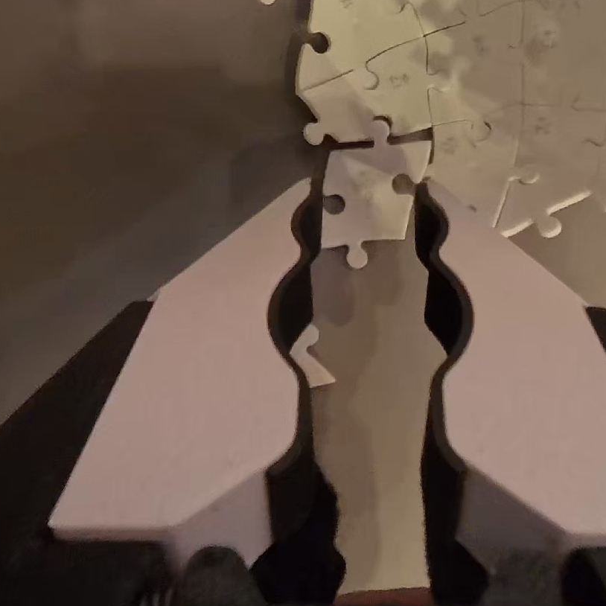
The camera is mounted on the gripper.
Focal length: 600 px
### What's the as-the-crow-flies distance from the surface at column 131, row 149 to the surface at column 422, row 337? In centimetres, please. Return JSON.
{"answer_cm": 9.2}

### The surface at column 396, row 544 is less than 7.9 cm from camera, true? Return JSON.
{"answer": false}

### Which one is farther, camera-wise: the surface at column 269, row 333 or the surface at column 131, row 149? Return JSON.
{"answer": "surface at column 131, row 149"}

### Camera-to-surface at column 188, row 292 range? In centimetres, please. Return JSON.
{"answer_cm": 9.9}

